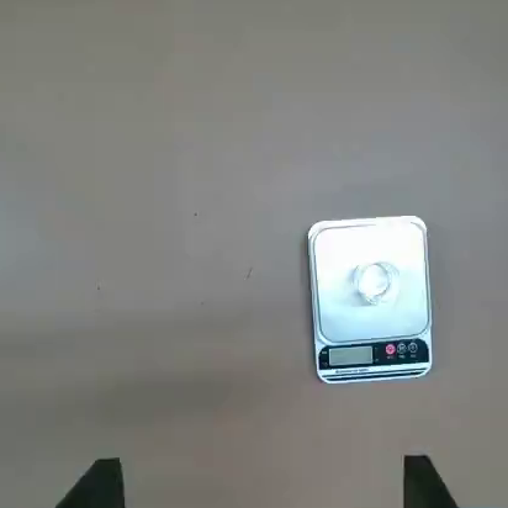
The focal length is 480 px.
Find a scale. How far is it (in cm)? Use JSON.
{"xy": [368, 264], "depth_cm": 58.0}
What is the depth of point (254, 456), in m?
0.63
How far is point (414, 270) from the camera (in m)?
0.58
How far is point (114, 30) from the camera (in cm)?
57.7
